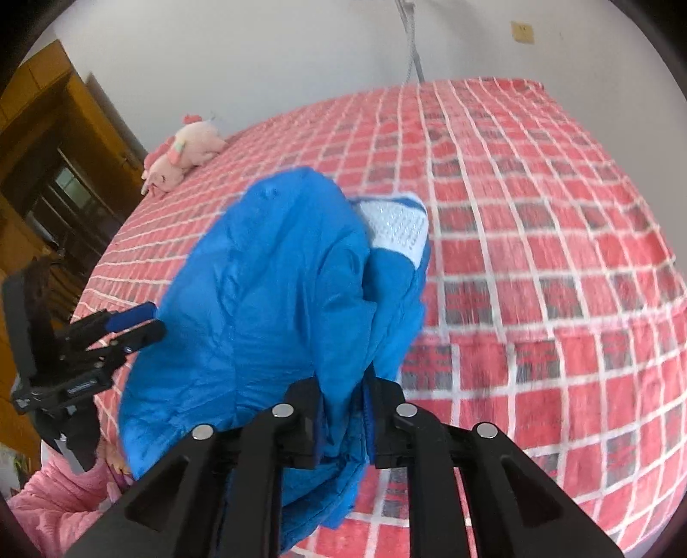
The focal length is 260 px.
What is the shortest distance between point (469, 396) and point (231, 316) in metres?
0.178

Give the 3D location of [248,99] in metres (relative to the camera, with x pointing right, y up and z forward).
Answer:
(-0.478, 0.971, 1.010)

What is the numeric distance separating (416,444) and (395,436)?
0.41 inches

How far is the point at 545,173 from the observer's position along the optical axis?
225 mm

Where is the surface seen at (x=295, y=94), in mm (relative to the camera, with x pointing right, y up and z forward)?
(-221, 916, 960)

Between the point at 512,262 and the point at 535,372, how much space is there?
3.79 inches

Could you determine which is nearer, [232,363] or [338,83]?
[232,363]

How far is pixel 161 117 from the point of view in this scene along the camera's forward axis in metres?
1.116

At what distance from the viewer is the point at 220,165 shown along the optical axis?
590mm

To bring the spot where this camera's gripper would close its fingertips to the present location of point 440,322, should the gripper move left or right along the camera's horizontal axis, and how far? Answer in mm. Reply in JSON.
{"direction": "right", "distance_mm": 72}

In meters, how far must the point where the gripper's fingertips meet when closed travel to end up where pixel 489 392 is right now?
0.104

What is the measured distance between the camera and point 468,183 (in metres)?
0.256

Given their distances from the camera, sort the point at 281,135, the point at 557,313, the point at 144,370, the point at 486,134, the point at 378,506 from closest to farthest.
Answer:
the point at 378,506
the point at 557,313
the point at 144,370
the point at 486,134
the point at 281,135

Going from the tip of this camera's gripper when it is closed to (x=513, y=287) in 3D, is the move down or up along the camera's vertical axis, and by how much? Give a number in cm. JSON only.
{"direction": "up", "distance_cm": 3.9}

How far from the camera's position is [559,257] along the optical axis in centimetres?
17.4

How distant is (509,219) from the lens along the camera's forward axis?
21.3 centimetres

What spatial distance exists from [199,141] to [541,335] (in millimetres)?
907

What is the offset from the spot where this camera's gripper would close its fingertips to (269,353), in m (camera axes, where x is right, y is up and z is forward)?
(-0.051, -0.006, 0.041)

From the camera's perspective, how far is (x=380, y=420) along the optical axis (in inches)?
2.88

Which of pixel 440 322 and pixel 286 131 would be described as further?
pixel 286 131

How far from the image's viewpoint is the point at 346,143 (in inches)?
15.81

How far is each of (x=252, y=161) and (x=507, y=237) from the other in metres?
0.528

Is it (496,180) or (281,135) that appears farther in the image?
(281,135)

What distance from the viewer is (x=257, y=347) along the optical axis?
17.3 centimetres

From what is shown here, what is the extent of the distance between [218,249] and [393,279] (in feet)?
0.477

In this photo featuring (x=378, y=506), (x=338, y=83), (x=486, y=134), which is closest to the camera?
(x=378, y=506)

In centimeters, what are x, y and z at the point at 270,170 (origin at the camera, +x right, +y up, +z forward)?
(-13.5, 22.6, 44.2)
